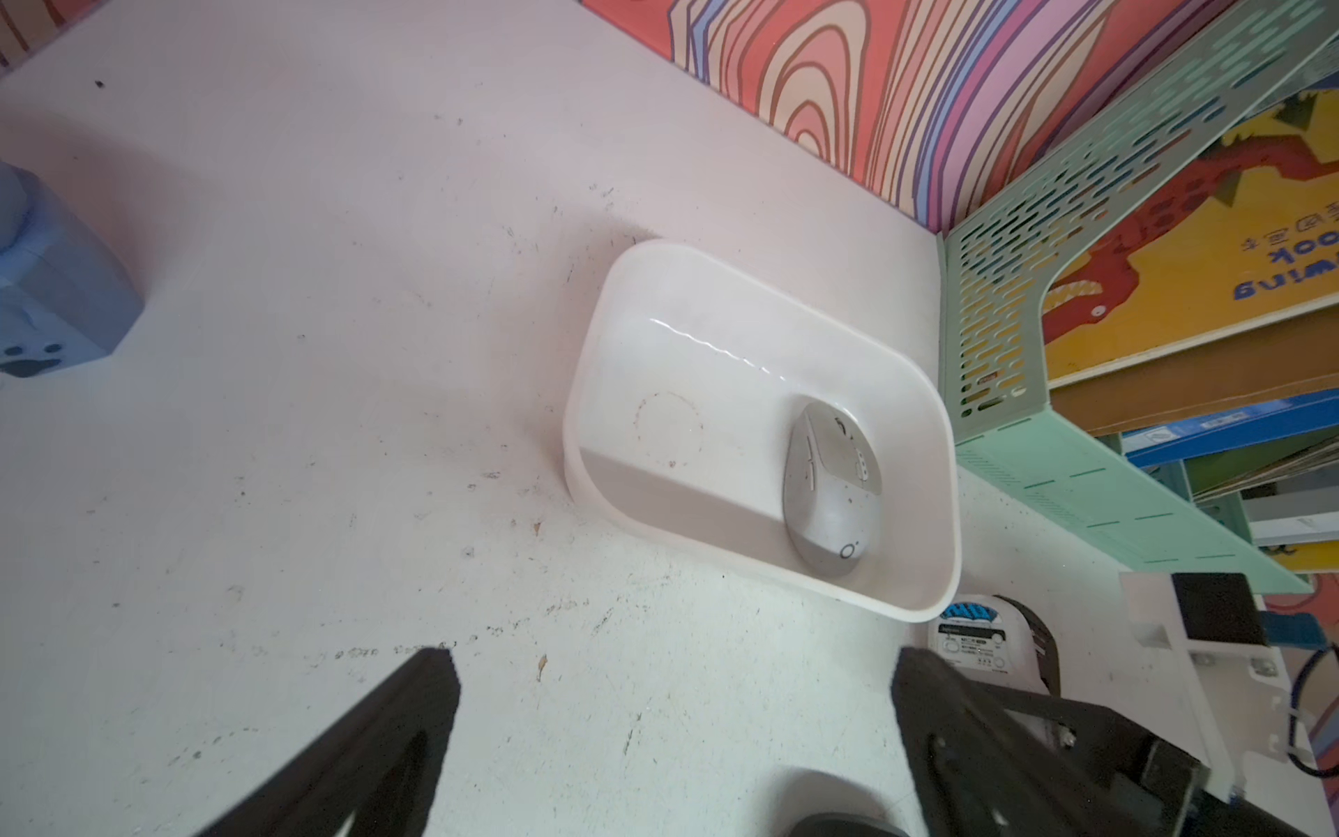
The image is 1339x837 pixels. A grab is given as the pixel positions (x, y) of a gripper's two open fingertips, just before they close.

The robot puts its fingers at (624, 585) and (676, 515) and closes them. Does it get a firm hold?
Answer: Yes

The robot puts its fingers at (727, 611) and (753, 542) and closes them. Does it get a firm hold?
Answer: Yes

